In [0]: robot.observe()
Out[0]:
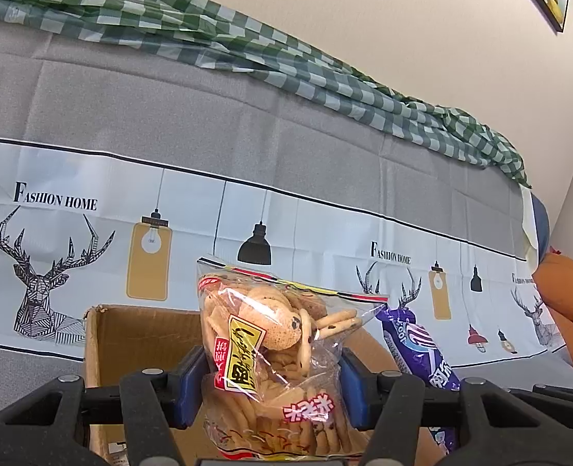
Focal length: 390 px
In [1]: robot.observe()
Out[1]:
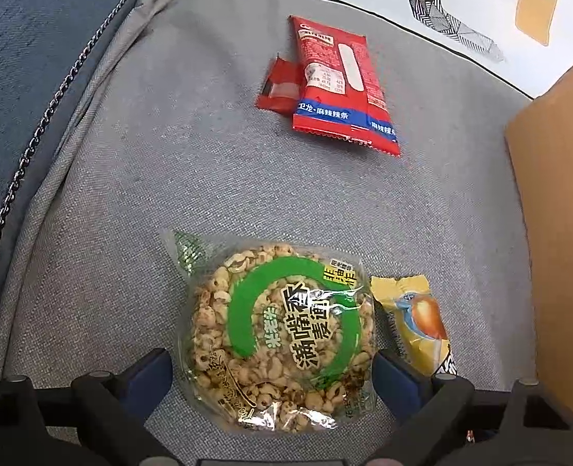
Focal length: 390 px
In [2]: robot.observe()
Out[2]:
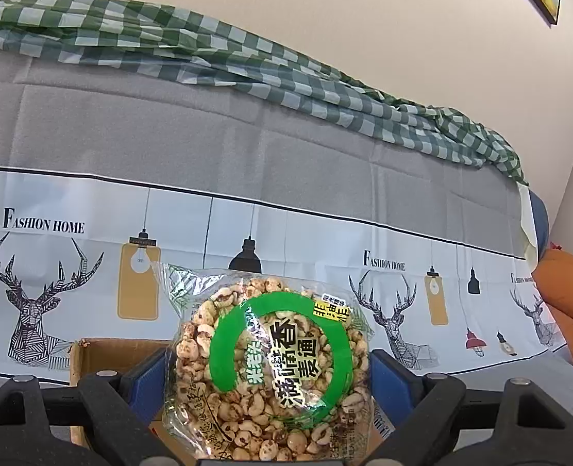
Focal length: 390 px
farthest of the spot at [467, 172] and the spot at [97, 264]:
spot at [467, 172]
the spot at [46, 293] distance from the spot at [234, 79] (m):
0.437
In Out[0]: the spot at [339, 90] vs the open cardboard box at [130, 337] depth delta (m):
0.380
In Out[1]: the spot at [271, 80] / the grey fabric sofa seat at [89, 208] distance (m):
0.139
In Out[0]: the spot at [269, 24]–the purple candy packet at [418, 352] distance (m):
0.749
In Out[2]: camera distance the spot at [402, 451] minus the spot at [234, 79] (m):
-0.525
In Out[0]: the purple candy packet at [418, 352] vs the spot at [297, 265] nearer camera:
purple candy packet at [418, 352]
